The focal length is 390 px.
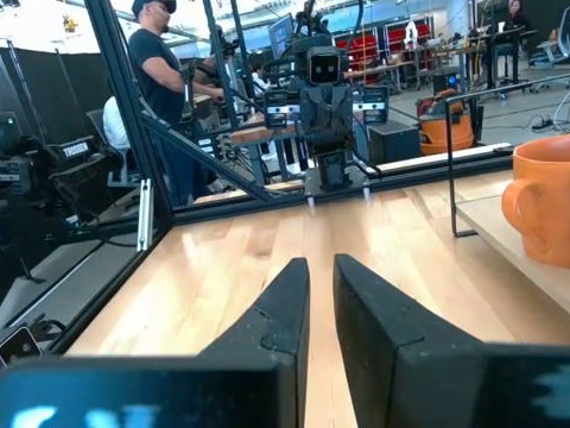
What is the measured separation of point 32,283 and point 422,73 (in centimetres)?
445.4

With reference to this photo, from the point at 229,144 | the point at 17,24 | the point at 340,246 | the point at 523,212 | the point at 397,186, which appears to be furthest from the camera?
the point at 17,24

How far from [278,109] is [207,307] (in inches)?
11.82

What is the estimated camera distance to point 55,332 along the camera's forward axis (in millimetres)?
512

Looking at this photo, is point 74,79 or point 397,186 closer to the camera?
point 397,186

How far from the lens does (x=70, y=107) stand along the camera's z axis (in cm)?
359.0

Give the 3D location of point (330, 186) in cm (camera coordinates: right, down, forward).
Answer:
(8.8, -5.4, 75.4)

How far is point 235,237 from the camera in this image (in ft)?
2.212

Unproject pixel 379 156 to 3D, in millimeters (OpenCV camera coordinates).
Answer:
(587, -359, 2428)

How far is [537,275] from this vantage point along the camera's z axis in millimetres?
336

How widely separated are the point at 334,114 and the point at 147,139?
387 mm

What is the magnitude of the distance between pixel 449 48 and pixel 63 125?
4279 millimetres

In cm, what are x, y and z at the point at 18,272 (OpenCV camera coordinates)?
(-198.1, 43.7, 282.6)

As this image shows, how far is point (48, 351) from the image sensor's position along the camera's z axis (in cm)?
44.8

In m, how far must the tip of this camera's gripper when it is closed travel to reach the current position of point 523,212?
0.279

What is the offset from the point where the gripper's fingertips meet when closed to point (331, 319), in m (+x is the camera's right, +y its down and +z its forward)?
(0.040, 0.090, 0.294)

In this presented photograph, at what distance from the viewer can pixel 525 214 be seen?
0.317m

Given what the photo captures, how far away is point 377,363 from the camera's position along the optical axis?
69 mm

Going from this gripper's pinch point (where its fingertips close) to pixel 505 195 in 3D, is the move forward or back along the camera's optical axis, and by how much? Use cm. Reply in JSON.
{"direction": "forward", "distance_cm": 21.2}

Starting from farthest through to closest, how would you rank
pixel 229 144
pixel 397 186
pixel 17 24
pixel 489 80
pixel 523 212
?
pixel 489 80, pixel 17 24, pixel 229 144, pixel 397 186, pixel 523 212

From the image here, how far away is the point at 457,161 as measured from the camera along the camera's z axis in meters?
0.763

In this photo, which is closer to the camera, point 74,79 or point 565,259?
point 565,259

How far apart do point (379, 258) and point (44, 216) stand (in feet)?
2.381

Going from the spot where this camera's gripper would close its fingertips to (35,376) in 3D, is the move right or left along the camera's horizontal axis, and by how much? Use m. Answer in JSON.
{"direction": "left", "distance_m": 0.033}

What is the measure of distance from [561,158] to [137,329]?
47.5 cm

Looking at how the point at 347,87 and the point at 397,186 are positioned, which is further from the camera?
the point at 397,186

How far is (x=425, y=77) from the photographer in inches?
187.98
